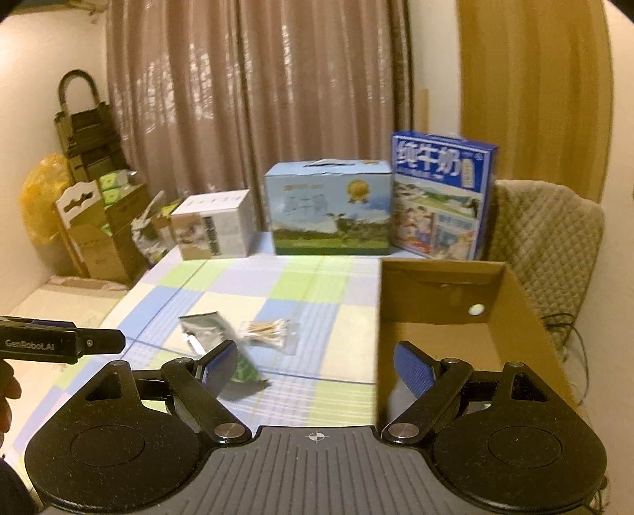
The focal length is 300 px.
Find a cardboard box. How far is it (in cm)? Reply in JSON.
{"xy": [327, 206], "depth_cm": 62.4}
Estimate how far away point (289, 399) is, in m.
0.382
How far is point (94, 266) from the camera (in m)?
1.106
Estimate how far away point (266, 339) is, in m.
0.466
